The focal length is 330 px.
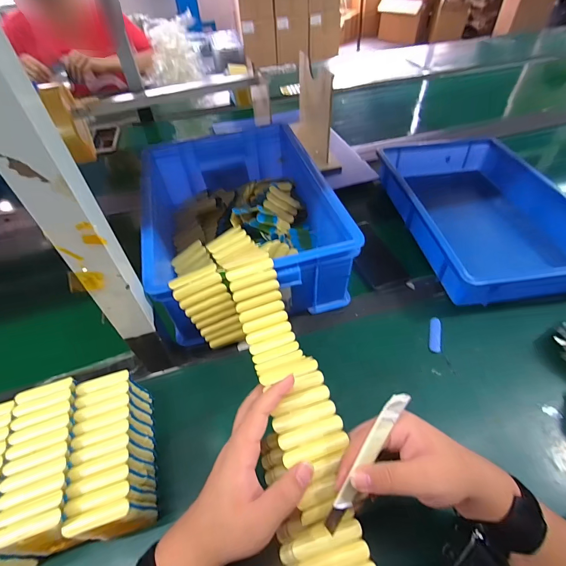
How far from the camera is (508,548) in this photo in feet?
0.941

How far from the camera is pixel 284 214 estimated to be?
589mm

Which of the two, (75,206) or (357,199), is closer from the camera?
(75,206)

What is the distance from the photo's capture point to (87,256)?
1.051ft

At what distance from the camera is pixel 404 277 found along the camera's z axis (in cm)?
59.7

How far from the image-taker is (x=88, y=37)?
117.4cm

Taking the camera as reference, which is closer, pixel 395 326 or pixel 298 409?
pixel 298 409

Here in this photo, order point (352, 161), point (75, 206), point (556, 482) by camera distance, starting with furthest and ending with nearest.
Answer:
1. point (352, 161)
2. point (556, 482)
3. point (75, 206)

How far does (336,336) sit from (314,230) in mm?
207

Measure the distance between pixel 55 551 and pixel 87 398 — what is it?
0.157 metres

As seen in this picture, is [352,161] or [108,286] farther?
[352,161]

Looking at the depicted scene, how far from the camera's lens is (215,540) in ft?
0.859

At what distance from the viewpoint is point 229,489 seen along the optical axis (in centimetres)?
26.9

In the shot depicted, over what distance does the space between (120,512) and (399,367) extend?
38.3cm

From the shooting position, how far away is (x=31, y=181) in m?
0.257

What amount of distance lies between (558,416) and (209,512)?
462mm

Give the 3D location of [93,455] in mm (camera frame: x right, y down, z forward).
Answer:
(-203, 185, 353)

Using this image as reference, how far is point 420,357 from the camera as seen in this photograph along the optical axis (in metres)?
0.501

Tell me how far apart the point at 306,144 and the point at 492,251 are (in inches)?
22.73

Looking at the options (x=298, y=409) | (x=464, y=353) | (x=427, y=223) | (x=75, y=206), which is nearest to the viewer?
(x=75, y=206)

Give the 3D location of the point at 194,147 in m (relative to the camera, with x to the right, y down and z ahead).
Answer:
(-0.185, -0.281, 0.687)

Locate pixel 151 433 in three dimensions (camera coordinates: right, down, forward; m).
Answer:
(-0.169, 0.194, 0.423)

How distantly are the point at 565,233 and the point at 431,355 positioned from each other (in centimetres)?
39.6
